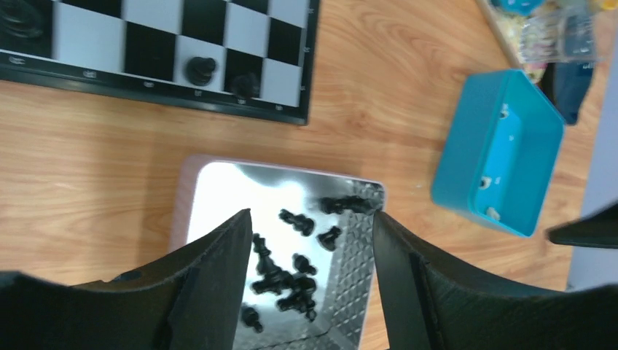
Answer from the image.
which is closer to the gripper's fingertips, the silver tray at [226, 185] or the blue tray at [492, 179]? give the object's name.

The silver tray

Which sideways direction, as seen in the image, moves the gripper away from the black pawn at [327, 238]?

Left

Ignoring left and right, is the silver tray at [226, 185] up or down from the black pawn in the picture?

Up

Moving forward 1 in, would the gripper's fingertips stop short of the black pawn? Yes or no?

Yes

